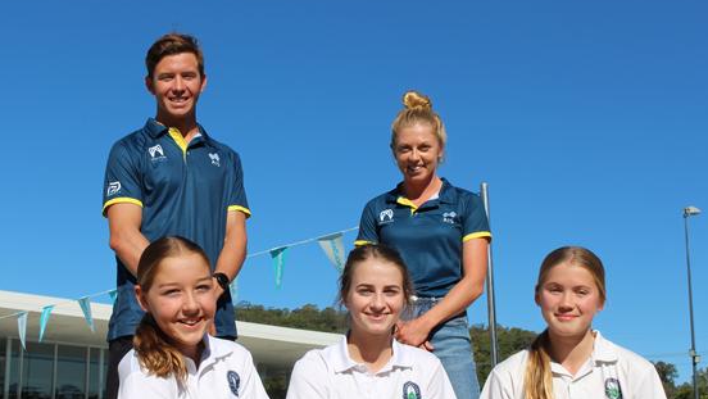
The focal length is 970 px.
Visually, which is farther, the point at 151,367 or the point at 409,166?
the point at 409,166

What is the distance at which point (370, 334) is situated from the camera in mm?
3959

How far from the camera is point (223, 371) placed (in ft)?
11.9

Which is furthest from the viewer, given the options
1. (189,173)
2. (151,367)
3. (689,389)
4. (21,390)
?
(689,389)

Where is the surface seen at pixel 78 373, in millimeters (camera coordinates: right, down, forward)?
(-9344, 5926, 32630)

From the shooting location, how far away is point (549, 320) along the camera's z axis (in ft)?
12.9

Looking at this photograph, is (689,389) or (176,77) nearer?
(176,77)

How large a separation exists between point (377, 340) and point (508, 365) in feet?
1.82

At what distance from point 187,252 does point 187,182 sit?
602 millimetres

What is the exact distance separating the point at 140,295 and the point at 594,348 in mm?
1838

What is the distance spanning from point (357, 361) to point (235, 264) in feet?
2.13

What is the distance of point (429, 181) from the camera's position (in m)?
4.53

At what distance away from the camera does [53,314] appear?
2574cm

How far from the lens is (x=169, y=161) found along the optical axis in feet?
13.4

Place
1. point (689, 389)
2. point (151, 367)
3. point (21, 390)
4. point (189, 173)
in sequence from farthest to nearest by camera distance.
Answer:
point (689, 389) → point (21, 390) → point (189, 173) → point (151, 367)

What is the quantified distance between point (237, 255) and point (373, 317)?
2.14ft

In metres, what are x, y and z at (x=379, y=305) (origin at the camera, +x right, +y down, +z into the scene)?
(0.10, 0.43, 3.90)

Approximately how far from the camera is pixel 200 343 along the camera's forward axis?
3.62 metres

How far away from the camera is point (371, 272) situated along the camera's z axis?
394 cm

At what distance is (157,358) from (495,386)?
141cm

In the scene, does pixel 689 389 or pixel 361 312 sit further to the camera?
pixel 689 389

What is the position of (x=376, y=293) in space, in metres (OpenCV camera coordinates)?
(0.09, 0.38, 3.90)

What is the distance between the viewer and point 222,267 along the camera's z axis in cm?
402
